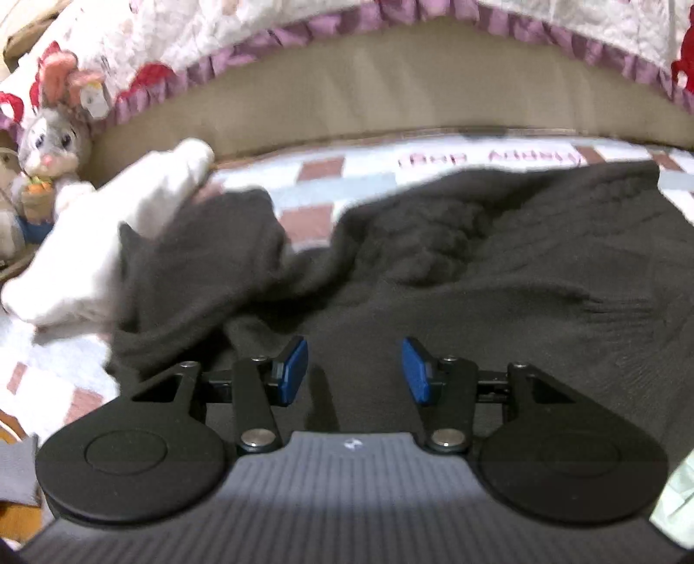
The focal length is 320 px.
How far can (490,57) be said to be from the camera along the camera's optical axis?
38.4cm

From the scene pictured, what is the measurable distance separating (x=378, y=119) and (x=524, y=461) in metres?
0.542

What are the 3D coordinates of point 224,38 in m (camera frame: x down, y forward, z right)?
(-0.379, 0.398, -0.202)

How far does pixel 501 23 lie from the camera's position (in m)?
0.318

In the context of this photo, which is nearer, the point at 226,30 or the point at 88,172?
the point at 226,30

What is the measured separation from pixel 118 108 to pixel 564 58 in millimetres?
874

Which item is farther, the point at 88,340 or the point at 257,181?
the point at 257,181

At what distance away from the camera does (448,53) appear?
1.301ft

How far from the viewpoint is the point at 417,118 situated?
1.606 feet

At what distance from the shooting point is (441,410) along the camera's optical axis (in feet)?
0.228

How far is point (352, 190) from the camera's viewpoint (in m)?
0.409

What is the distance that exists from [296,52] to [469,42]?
10.79 inches

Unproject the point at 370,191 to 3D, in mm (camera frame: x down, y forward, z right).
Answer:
(-99, 400, 28)

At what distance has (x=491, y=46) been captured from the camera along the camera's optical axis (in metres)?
0.370

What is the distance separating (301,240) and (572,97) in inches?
19.76

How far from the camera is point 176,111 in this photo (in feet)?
1.730

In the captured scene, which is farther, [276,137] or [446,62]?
[276,137]

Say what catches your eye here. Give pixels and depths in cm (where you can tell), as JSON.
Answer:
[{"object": "dark knitted sweater", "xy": [499, 269]}, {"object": "plush rabbit", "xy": [48, 139]}, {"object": "checked mat", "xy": [316, 173], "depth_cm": 46.2}, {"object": "folded white garment", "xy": [108, 234], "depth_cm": 33.6}, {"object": "grey cloth", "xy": [17, 472]}]
